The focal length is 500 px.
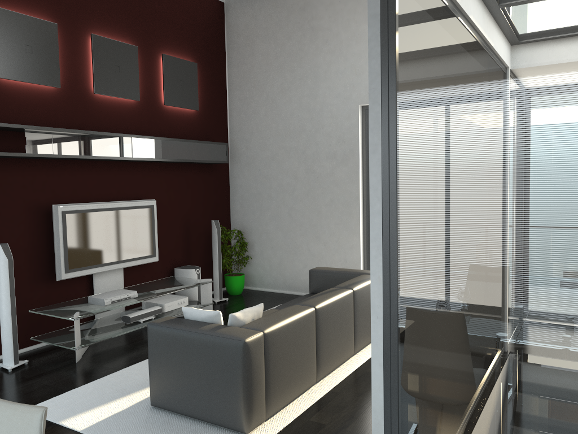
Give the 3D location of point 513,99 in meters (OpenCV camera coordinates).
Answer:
(0.75, -0.39, 1.66)

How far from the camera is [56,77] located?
211 inches

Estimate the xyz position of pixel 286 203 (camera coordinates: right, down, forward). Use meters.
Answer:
(-0.04, -0.21, 7.50)

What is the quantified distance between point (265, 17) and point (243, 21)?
0.39m

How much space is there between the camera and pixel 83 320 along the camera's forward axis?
5766 millimetres

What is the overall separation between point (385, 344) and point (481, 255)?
513mm

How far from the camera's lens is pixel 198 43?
734 cm

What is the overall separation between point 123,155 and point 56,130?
887mm

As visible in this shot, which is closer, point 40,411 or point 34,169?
point 40,411

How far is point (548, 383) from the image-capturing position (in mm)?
1669

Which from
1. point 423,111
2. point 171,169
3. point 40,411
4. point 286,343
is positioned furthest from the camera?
point 171,169

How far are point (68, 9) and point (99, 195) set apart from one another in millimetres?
2075

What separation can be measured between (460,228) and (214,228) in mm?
5543

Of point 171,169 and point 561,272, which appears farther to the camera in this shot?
point 171,169

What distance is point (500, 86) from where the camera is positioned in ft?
5.52

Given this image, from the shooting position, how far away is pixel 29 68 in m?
5.10

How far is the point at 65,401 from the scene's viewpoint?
391 cm

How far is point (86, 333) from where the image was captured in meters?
5.28

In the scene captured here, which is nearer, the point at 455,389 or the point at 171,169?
the point at 455,389

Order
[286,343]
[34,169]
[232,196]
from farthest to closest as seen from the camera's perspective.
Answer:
[232,196] > [34,169] > [286,343]

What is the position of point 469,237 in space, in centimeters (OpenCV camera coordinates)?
(64, 7, 177)

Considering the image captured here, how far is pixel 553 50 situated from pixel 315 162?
563 cm

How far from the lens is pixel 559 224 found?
1619mm
